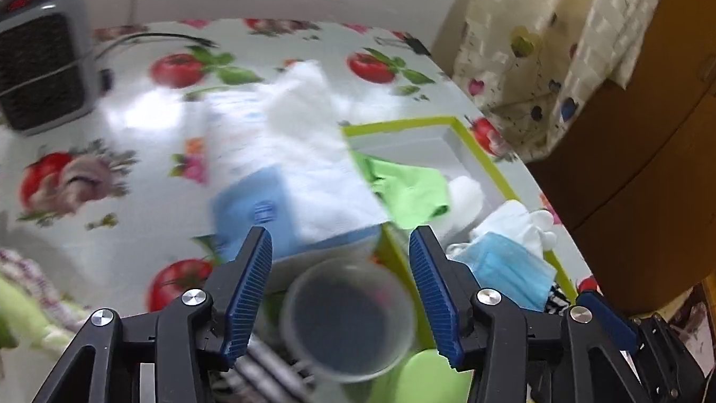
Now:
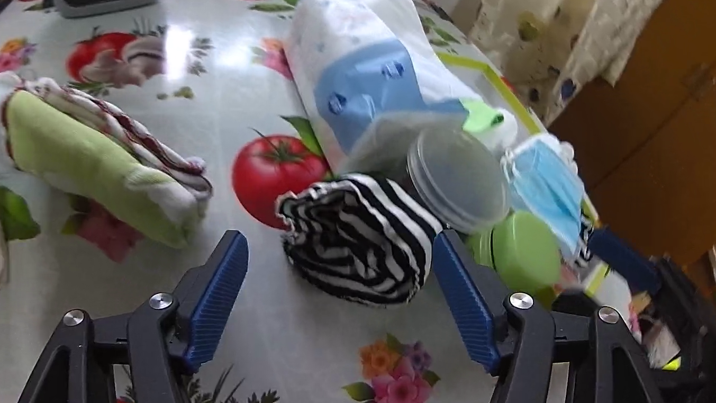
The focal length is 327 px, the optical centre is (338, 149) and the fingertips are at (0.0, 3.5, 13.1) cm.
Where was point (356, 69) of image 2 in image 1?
[233, 207]
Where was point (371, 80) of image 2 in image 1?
[244, 222]
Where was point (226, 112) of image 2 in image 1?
[144, 238]
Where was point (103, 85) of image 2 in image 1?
[47, 215]
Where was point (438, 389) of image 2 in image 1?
out of view
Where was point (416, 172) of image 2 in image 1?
[287, 326]
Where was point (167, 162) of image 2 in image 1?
[67, 325]
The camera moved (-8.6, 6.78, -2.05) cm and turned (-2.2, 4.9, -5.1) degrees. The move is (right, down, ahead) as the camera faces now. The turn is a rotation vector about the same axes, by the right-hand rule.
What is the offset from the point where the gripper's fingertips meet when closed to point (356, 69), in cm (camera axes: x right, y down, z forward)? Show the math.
In image 1: (233, 207)
Lens distortion: small
Without the rotation = (233, 207) rotated by (2.2, -4.9, 5.1) degrees = (198, 185)
Parallax in x = 198 - 356 = -158 px
Pixels from centre = 198 - 338 = -140 px
Depth = (focal length * move right - pixels from centre * move ahead) / parallax = (327 * (-8.6) - (-140) * (-2.05)) / (-158) = (-2812.2 - 287) / (-158) = -3099.2 / (-158) = 19.6 cm
Right of the camera = (x - centre x) * depth / focal length = (356 - 338) * 19.6 / 327 = 1.1 cm
Down from the camera = (y - centre y) * depth / focal length = (69 - 149) * 19.6 / 327 = -4.8 cm
Offset = (right, down, depth) - fingertips = (1.1, -4.8, 19.6) - (0.0, 3.5, 13.1) = (1.1, -8.3, 6.5) cm
Between the fingers? no
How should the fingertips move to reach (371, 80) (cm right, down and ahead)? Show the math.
In image 1: (244, 222)
Lens distortion: small
Without the rotation = (244, 222) rotated by (2.2, -4.9, 5.1) degrees = (208, 201)
Parallax in x = 208 - 371 = -163 px
Pixels from centre = 208 - 338 = -130 px
Depth = (focal length * move right - pixels from centre * move ahead) / parallax = (327 * (-8.6) - (-130) * (-2.05)) / (-163) = (-2812.2 - 266.5) / (-163) = -3078.7 / (-163) = 18.9 cm
Right of the camera = (x - centre x) * depth / focal length = (371 - 338) * 18.9 / 327 = 1.9 cm
Down from the camera = (y - centre y) * depth / focal length = (80 - 149) * 18.9 / 327 = -4.0 cm
Offset = (right, down, depth) - fingertips = (1.9, -4.0, 18.9) - (0.0, 3.5, 13.1) = (1.9, -7.5, 5.8) cm
Between the fingers? no
